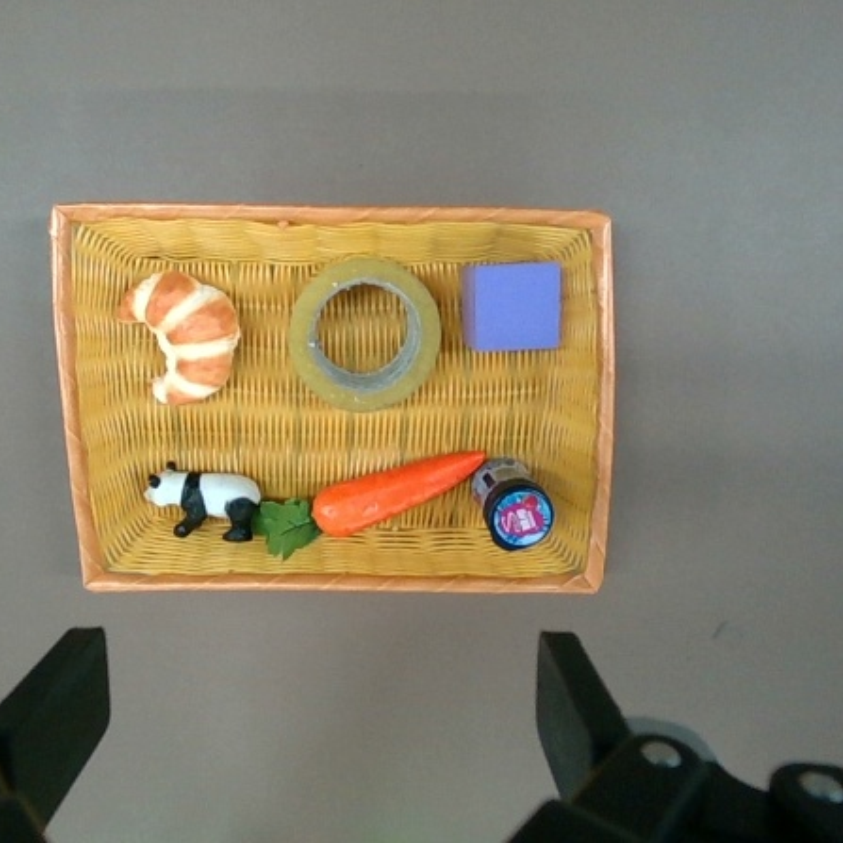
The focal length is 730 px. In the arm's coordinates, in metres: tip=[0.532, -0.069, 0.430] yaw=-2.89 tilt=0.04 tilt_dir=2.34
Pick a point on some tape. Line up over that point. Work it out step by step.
Tape: pixel (359, 391)
Where the gripper would land: (345, 411)
Error right in the picture ≈ 0.012 m
Error up in the picture ≈ 0.021 m
Picture right, in the arm's axes = (cos(yaw), sin(yaw)) = (cos(-2.89), sin(-2.89)) = (-0.969, -0.249)
Picture up, in the arm's axes = (-sin(yaw), cos(yaw)) = (0.249, -0.969)
Move = error right × picture right + error up × picture up = 0.012 × (-0.969, -0.249) + 0.021 × (0.249, -0.969) = (-0.006, -0.023) m
New position = tip + move = (0.532, -0.069) + (-0.006, -0.023) = (0.526, -0.092) m
Distance to move = √((-0.006)² + (-0.023)²) = 0.024 m
Lined up already (within 0.02 m)? 0.024 ≥ 0.02, so no
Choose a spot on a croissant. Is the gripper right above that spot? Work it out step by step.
Croissant: pixel (193, 319)
Where the gripper would land: (345, 411)
Error right in the picture ≈ -0.106 m
Error up in the picture ≈ 0.076 m
Picture right, in the arm's axes = (cos(yaw), sin(yaw)) = (cos(-2.89), sin(-2.89)) = (-0.969, -0.249)
Picture up, in the arm's axes = (-sin(yaw), cos(yaw)) = (0.249, -0.969)
Move = error right × picture right + error up × picture up = -0.106 × (-0.969, -0.249) + 0.076 × (0.249, -0.969) = (0.122, -0.047) m
New position = tip + move = (0.532, -0.069) + (0.122, -0.047) = (0.654, -0.116) m
Distance to move = √(0.122² + (-0.047)²) = 0.131 m
Lined up (within 0.02 m)? 0.131 ≥ 0.02, so no
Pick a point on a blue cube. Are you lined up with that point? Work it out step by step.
Blue cube: pixel (510, 300)
Where the gripper would land: (345, 411)
Error right in the picture ≈ 0.120 m
Error up in the picture ≈ 0.085 m
Picture right, in the arm's axes = (cos(yaw), sin(yaw)) = (cos(-2.89), sin(-2.89)) = (-0.969, -0.249)
Picture up, in the arm's axes = (-sin(yaw), cos(yaw)) = (0.249, -0.969)
Move = error right × picture right + error up × picture up = 0.120 × (-0.969, -0.249) + 0.085 × (0.249, -0.969) = (-0.095, -0.112) m
New position = tip + move = (0.532, -0.069) + (-0.095, -0.112) = (0.437, -0.181) m
Distance to move = √((-0.095)² + (-0.112)²) = 0.147 m
Lined up (within 0.02 m)? 0.147 ≥ 0.02, so no
